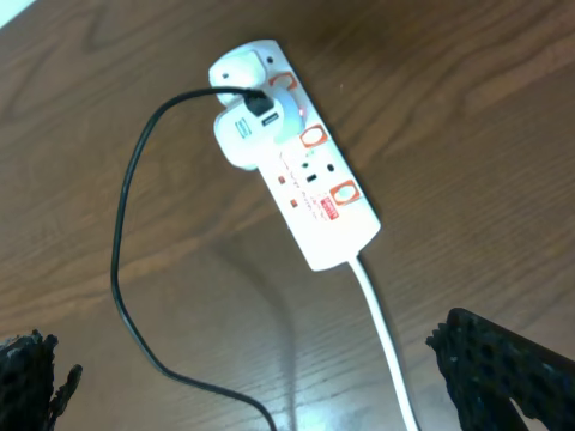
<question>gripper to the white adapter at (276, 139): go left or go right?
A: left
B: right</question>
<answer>B</answer>
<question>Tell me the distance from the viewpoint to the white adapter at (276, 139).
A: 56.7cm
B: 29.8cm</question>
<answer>B</answer>
